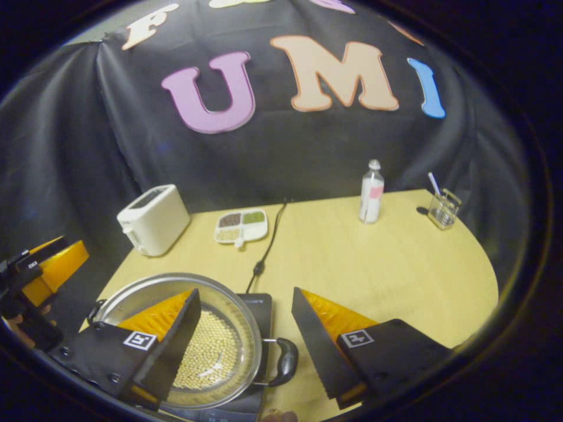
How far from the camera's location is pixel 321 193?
68.1 cm

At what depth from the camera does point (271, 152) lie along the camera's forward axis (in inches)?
23.04

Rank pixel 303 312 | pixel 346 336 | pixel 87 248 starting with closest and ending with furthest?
pixel 346 336
pixel 303 312
pixel 87 248

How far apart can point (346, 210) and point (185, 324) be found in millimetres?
585

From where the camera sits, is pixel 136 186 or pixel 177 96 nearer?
pixel 177 96

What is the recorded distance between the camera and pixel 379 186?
0.458 meters

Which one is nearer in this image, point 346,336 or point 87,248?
point 346,336

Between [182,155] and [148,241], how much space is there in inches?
14.36

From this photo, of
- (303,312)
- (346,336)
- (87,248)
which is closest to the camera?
(346,336)

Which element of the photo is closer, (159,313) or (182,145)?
(159,313)

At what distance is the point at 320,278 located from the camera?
368mm

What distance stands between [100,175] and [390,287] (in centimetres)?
86.6

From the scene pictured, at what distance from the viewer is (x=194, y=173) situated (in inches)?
23.99

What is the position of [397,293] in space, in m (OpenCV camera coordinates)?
(0.248, 0.182, 0.298)

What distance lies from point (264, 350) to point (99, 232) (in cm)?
68.1

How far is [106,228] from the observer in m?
0.443

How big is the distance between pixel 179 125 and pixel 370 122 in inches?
24.68

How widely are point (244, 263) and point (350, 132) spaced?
544 millimetres

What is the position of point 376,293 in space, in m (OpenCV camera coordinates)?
(0.199, 0.180, 0.311)

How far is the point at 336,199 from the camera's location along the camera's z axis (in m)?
0.670

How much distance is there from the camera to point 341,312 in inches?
4.16

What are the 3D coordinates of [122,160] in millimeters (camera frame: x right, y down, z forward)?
(-584, -227, 501)

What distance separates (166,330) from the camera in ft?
0.236
